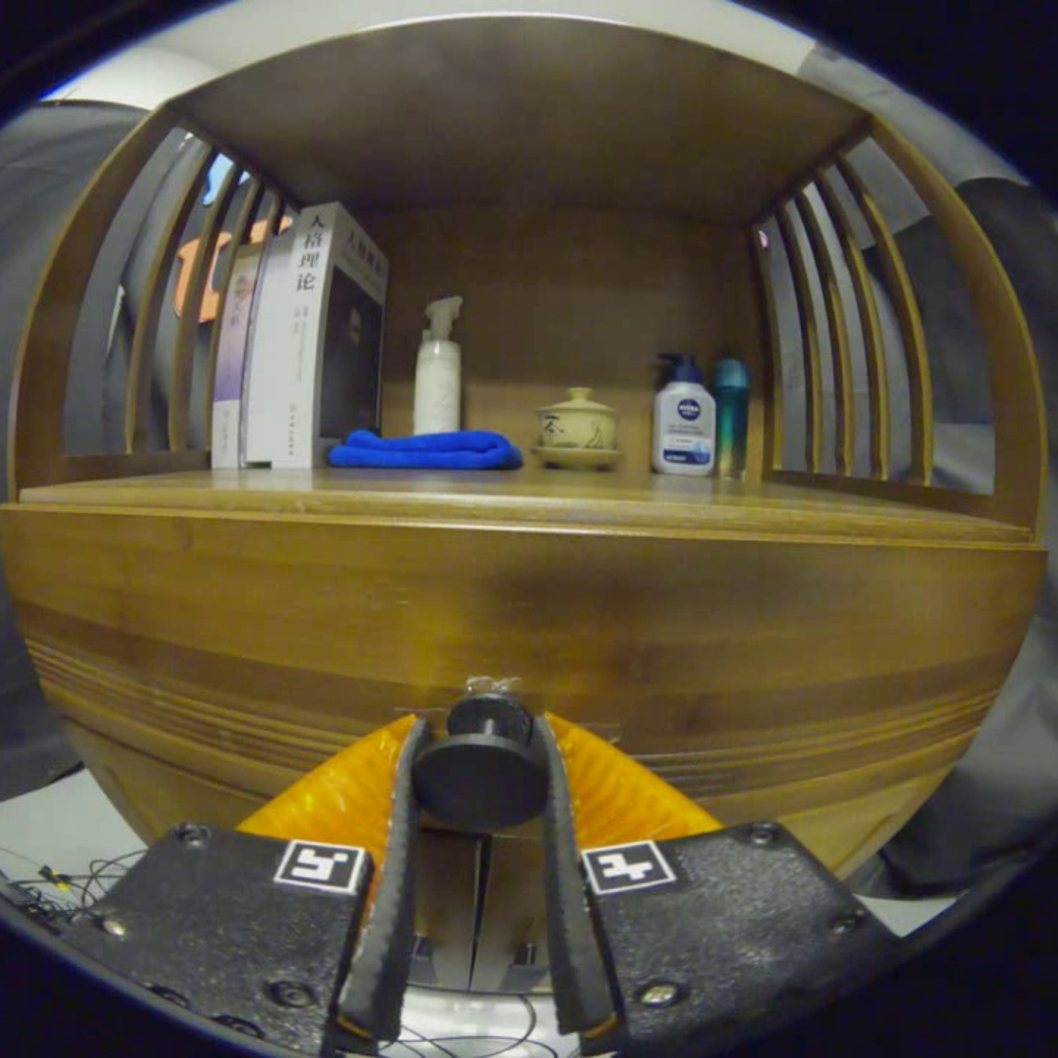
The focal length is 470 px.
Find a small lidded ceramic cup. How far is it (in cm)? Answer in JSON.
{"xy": [576, 426], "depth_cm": 39.0}
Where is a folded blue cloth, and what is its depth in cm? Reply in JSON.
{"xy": [423, 450], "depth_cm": 34.1}
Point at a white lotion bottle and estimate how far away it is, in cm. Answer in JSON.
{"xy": [684, 415], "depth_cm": 41.4}
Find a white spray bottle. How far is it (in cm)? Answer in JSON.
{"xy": [435, 368], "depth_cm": 42.3}
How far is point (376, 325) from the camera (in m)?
0.44
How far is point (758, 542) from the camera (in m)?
0.13
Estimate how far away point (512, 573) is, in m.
0.14
